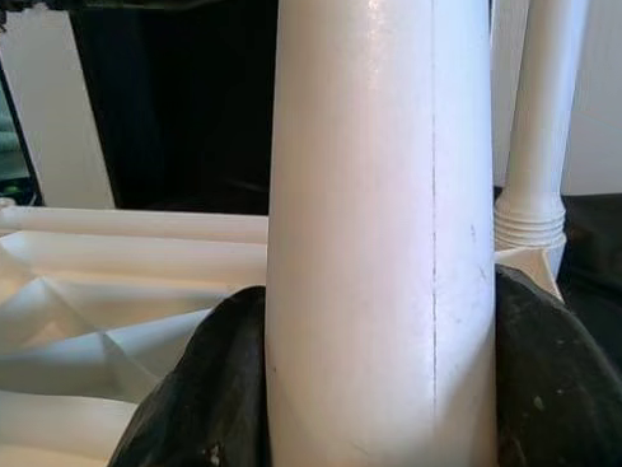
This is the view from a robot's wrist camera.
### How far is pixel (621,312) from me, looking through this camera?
Estimated at 38.4 centimetres.

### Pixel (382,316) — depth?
6.6 centimetres or so.

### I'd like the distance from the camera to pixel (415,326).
It's roughly 6.6 centimetres from the lens.

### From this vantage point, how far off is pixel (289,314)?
Depth: 7.2 centimetres.

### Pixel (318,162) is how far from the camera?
I'd estimate 7.2 centimetres.

